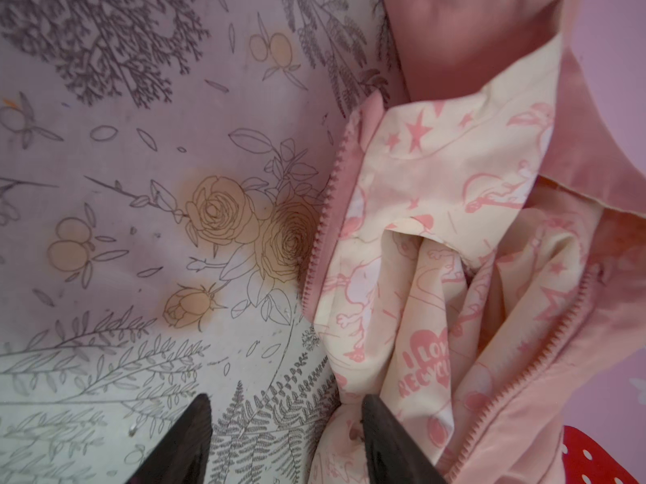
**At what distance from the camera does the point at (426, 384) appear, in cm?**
about 15.5 cm

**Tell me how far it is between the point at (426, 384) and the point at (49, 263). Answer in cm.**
about 17.6 cm

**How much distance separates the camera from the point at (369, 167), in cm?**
about 11.2 cm

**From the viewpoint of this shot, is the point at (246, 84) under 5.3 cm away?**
no

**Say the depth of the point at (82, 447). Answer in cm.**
about 8.7 cm

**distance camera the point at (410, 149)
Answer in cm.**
about 11.8 cm

